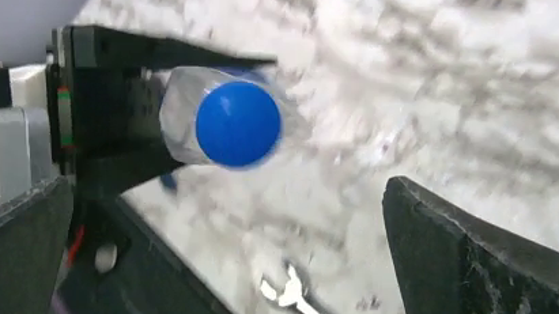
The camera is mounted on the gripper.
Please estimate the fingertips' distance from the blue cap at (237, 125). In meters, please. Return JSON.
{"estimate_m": 0.03}

